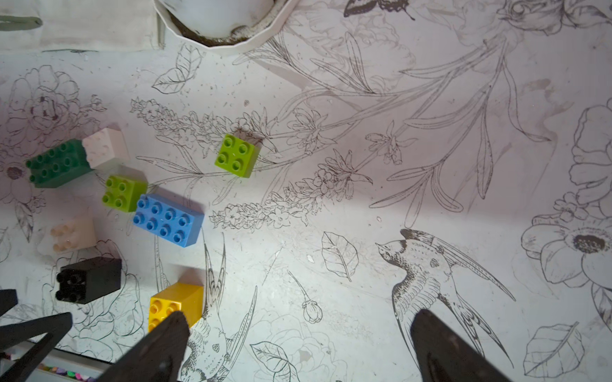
I want to know how far pixel <354, 275> is from the camera. I need it in inches. Round it. about 9 inches
Please report the distance between the lens and pixel <218, 274>. I need it in inches. Round it. about 10 inches
Please tell me the depth of pixel <292, 352> as seen from the camera. I need it in inches. Round it. about 9 inches
Pixel <360, 158> to pixel <218, 274>, how far, in inches? Round it. about 7 inches
What's the camera depth reading for pixel <130, 65>, in inches? Round it. about 10 inches
